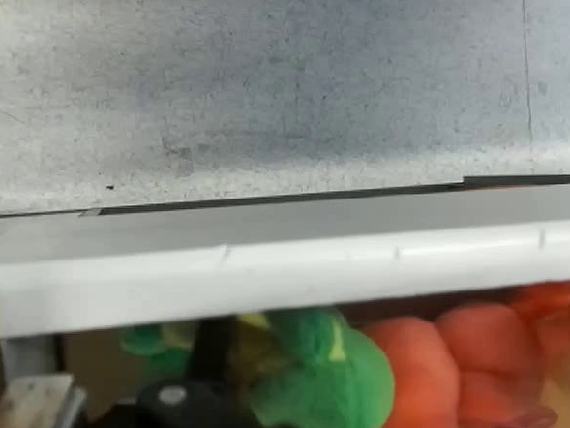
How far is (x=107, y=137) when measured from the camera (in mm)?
660

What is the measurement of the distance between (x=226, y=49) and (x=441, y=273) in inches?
22.72

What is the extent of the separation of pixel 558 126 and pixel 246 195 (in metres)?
0.351

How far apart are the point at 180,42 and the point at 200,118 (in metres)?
0.072

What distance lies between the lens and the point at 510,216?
149mm

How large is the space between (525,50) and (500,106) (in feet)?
0.212

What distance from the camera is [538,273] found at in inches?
5.49

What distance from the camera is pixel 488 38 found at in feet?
2.424

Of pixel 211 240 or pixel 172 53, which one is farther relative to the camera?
pixel 172 53

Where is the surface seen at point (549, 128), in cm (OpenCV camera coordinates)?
(28.6, -9.2, 75.9)

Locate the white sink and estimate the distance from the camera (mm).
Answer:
(301, 275), 131 mm

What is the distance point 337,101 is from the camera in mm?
706

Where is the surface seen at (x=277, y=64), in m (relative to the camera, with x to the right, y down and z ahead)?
(-0.007, -0.143, 0.692)

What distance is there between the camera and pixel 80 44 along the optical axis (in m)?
0.654

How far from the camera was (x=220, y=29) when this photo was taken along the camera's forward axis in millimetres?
680

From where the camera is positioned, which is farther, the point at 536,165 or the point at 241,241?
the point at 536,165

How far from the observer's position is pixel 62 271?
121 millimetres
